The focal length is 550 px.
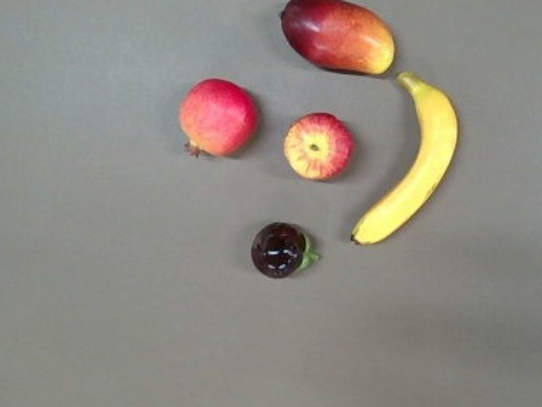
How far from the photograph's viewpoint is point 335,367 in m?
0.649

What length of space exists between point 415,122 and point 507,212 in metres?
0.144

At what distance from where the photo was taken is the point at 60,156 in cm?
68.0

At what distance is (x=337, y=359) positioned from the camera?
647 mm

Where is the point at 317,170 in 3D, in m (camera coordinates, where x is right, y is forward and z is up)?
(0.048, 0.569, 0.033)

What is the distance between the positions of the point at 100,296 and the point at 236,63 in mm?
324

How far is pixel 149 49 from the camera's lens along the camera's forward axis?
2.131 feet

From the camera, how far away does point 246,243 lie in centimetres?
65.3

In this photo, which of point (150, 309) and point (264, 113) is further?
point (150, 309)

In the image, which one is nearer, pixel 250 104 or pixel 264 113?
pixel 250 104

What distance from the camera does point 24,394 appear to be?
0.720 meters

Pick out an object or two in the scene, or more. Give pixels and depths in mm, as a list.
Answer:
- banana [417,163]: 580 mm
- apple [318,146]: 565 mm

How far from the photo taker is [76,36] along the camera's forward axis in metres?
0.661

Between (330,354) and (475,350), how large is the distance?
0.563 feet

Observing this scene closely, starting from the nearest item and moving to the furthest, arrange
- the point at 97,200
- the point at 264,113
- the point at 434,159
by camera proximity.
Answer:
the point at 434,159
the point at 264,113
the point at 97,200

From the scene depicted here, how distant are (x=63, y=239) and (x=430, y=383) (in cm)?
47.5

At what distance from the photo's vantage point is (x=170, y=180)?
2.169ft

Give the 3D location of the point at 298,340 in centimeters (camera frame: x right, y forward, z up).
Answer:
(3.4, 65.3, -16.4)
